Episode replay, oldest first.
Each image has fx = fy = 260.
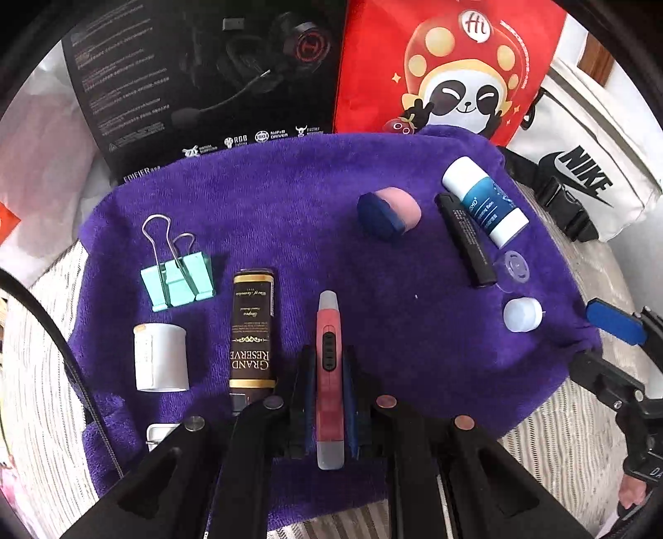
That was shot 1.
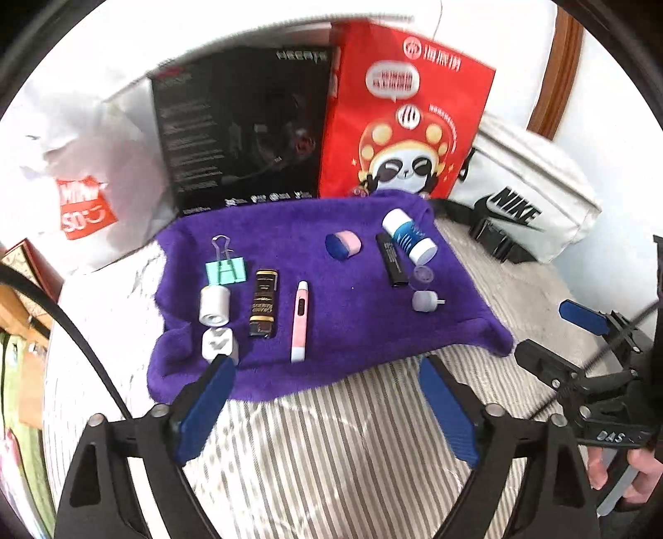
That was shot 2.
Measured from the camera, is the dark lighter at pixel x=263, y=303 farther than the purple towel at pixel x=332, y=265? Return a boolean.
False
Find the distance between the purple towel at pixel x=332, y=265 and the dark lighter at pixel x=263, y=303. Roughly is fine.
9 centimeters.
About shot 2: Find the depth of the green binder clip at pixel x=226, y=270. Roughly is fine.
26 centimeters.
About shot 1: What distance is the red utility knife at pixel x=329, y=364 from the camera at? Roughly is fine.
11 centimeters.
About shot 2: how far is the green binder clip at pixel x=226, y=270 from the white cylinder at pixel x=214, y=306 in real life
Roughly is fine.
5 centimeters.
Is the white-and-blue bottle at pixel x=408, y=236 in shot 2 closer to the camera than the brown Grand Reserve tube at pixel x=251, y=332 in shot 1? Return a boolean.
False
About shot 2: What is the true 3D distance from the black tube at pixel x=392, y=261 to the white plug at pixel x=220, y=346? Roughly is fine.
21 centimeters.
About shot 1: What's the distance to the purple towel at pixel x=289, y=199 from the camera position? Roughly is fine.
17 centimeters.
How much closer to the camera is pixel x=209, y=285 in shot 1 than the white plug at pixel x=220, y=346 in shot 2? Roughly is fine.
7 centimeters.
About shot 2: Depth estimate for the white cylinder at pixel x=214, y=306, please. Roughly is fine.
22 centimeters.
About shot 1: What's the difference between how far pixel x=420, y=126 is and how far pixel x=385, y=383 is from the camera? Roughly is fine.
6 centimeters.
